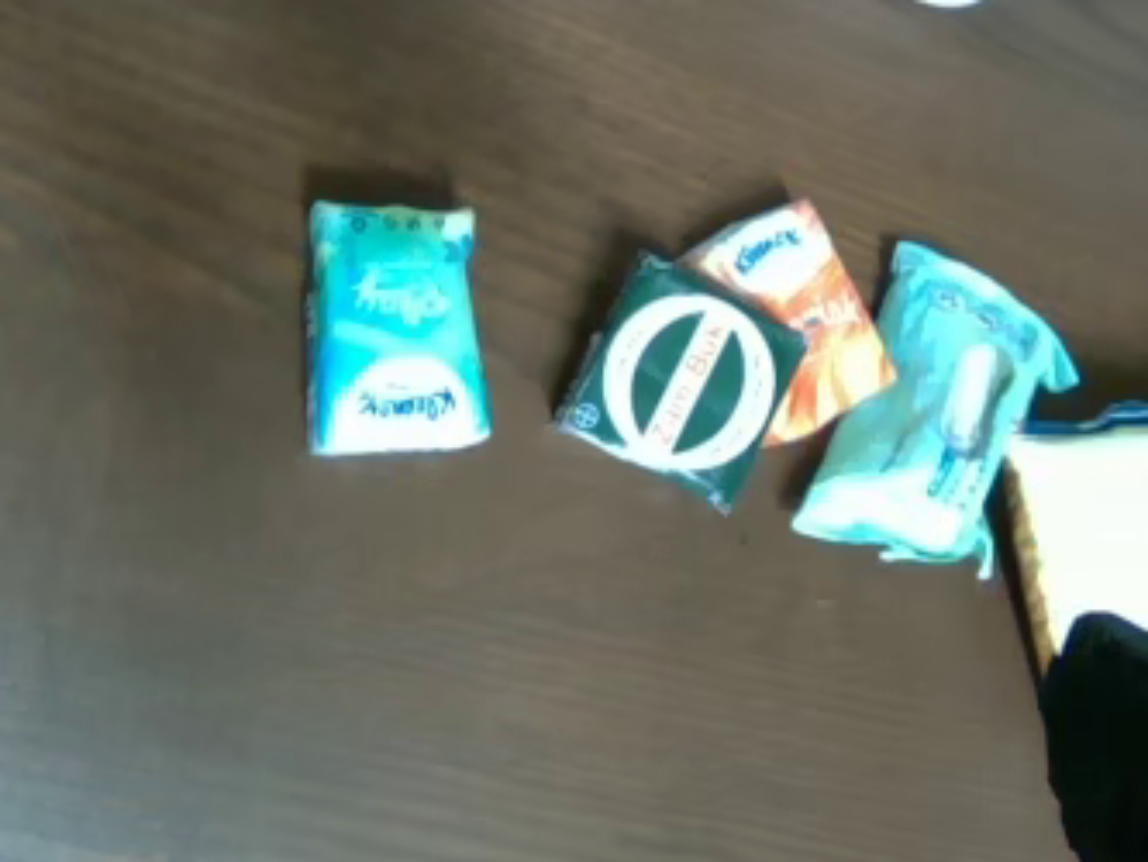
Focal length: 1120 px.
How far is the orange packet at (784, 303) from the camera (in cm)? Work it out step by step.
Actual size ~ 7.3 cm
Endpoints: (748, 222), (836, 417)
Size in the image = sqrt((836 - 748)**2 + (417 - 222)**2) = 214 px
Depth = focal length * actual size / size in the image = 1120 * 7.3 / 214 = 38.2 cm
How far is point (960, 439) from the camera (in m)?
0.387
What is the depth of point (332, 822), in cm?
32.7
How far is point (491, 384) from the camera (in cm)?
37.4
